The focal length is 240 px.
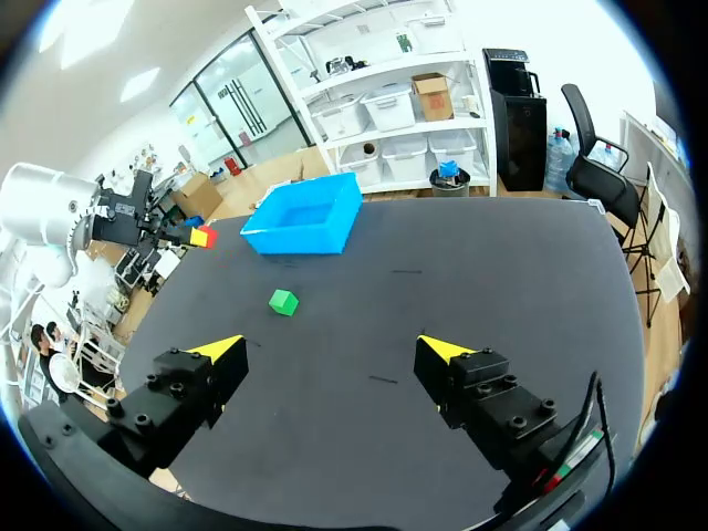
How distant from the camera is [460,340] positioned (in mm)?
241

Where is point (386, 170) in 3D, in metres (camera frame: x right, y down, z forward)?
(0.335, -0.633, 1.602)

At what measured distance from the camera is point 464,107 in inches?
42.10

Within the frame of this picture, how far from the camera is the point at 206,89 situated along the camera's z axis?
2863 millimetres

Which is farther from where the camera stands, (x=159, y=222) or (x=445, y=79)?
(x=445, y=79)

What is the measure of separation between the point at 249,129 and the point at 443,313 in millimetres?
4348

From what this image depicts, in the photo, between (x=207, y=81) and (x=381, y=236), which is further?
(x=207, y=81)

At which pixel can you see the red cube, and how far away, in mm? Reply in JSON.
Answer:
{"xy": [210, 237], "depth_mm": 325}

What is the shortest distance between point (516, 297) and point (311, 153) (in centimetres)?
338.3

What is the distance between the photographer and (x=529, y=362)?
0.181 m

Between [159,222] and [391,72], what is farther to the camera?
[391,72]

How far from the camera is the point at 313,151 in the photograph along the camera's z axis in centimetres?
321.2

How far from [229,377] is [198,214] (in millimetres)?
3657

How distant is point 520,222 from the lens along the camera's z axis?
30.6 centimetres

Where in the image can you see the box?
(305, 225)

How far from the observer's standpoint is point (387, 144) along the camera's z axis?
1483 millimetres

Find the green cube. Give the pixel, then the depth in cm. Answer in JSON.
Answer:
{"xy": [284, 300], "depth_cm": 35.3}

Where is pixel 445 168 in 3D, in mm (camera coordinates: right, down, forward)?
(626, -534, 1230)

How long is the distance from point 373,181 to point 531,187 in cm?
120.2

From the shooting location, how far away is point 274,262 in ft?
1.557
